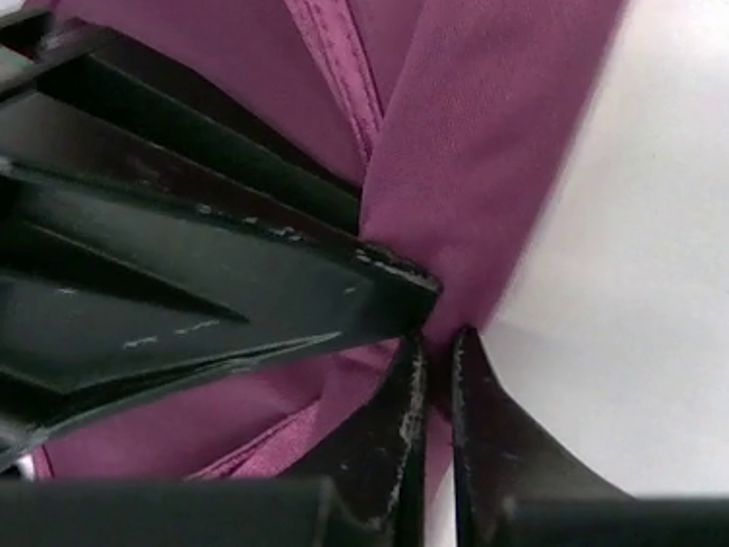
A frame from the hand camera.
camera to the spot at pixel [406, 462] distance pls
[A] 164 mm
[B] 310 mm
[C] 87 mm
C
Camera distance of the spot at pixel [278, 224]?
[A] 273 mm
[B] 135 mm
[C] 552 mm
B
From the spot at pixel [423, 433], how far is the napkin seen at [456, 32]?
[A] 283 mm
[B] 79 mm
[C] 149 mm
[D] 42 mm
B
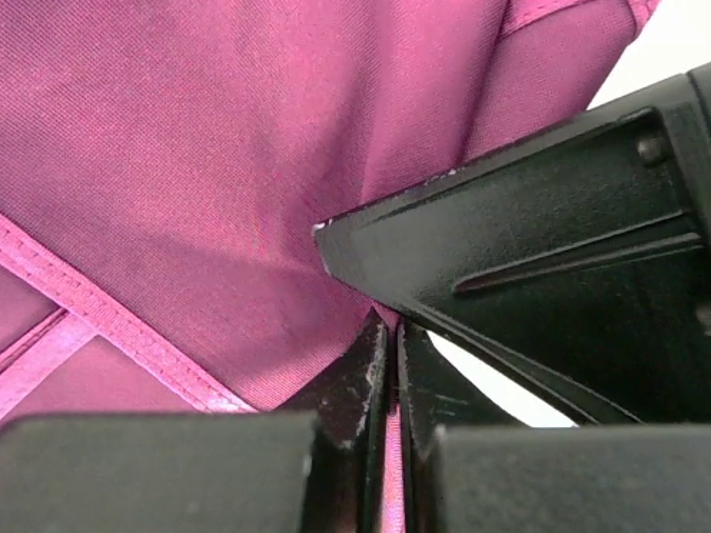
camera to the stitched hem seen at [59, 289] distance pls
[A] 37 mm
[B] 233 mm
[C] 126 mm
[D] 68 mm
C
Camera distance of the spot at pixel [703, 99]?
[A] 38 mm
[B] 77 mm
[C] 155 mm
B
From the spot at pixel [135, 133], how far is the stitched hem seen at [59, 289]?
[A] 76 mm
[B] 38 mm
B
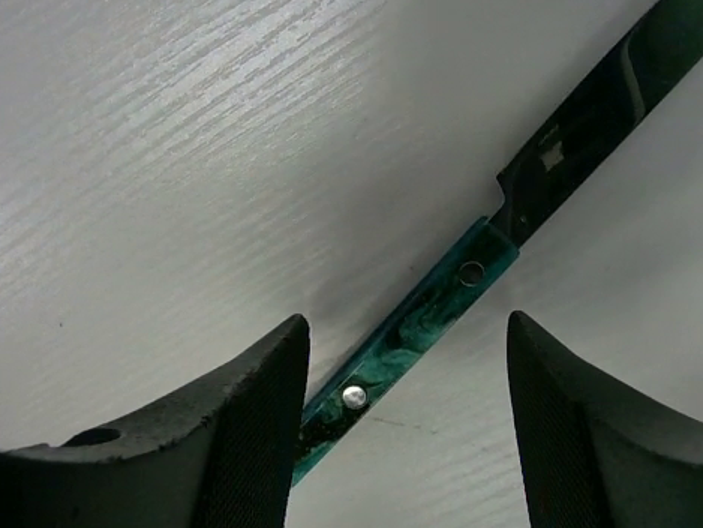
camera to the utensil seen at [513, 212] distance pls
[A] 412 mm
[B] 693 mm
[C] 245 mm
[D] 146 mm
D
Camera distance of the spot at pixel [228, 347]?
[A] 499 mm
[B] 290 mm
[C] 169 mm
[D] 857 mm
C
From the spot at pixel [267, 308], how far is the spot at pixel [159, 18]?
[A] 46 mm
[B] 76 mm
B
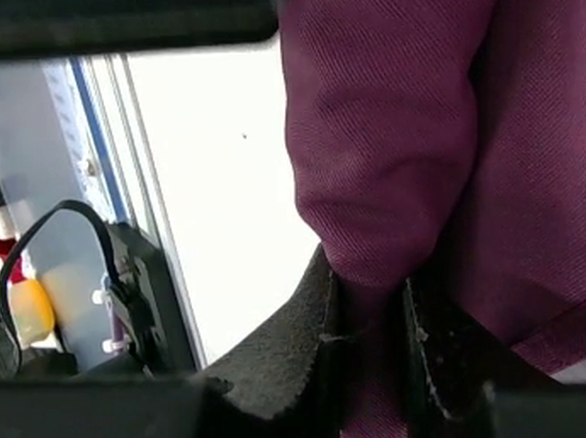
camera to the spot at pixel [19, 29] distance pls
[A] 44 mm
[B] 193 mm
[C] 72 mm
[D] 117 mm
C
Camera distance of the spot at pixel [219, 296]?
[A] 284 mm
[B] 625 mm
A
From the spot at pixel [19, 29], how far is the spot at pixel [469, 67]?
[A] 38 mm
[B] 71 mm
B
